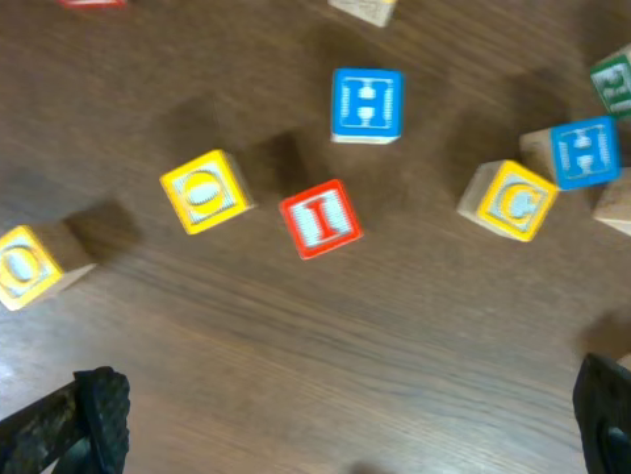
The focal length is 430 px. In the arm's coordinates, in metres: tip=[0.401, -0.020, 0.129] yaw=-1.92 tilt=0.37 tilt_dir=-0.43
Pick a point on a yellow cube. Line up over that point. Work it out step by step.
Yellow cube: pixel (204, 184)
Spot straight below the gripper: (327, 278)
Error right in the image ≈ -0.057 m
Error up in the image ≈ 0.049 m
Image right, in the arm's axes = (cos(yaw), sin(yaw)) = (cos(-1.92), sin(-1.92)) = (-0.342, -0.940)
Image up, in the arm's axes = (-sin(yaw), cos(yaw)) = (0.940, -0.342)
Move = error right * image right + error up * image up = -0.057 * (-0.342, -0.940) + 0.049 * (0.940, -0.342) = (0.066, 0.037) m
Target = tip + move = (0.401, -0.020) + (0.066, 0.037) = (0.467, 0.017) m
Length of the move = sqrt(0.066^2 + 0.037^2) = 0.076 m
Lined up before moving (within 0.02 m)? 0.076 >= 0.02, so no
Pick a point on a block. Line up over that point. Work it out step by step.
Block: pixel (509, 196)
Spot straight below the gripper: (327, 278)
Error right in the image ≈ 0.086 m
Error up in the image ≈ 0.045 m
Image right, in the arm's axes = (cos(yaw), sin(yaw)) = (cos(-1.92), sin(-1.92)) = (-0.342, -0.940)
Image up, in the arm's axes = (-sin(yaw), cos(yaw)) = (0.940, -0.342)
Move = error right * image right + error up * image up = 0.086 * (-0.342, -0.940) + 0.045 * (0.940, -0.342) = (0.013, -0.096) m
Target = tip + move = (0.401, -0.020) + (0.013, -0.096) = (0.414, -0.116) m
Length of the move = sqrt(0.013^2 + (-0.096)^2) = 0.097 m
Lined up before moving (within 0.02 m)? 0.097 >= 0.02, so no
